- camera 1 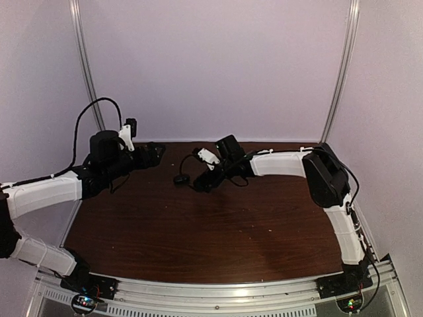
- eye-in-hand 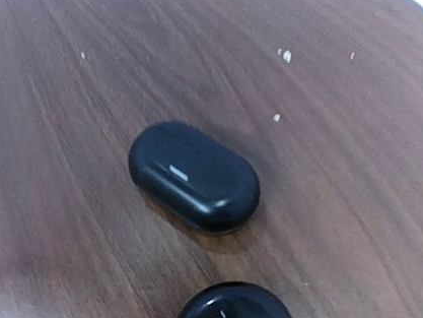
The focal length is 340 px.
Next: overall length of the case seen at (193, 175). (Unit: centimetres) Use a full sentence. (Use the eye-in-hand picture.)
Measured along its longest side, the case seen at (193, 175) is about 6.4 cm.
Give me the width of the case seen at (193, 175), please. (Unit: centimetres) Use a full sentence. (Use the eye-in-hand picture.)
For the case seen at (193, 175), the width is 3.8 cm.
